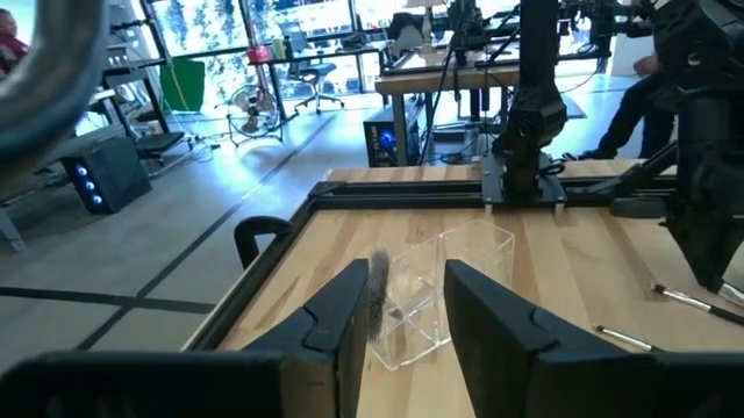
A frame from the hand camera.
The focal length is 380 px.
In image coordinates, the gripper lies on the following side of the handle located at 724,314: left.
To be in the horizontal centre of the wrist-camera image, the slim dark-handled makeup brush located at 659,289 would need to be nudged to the left.
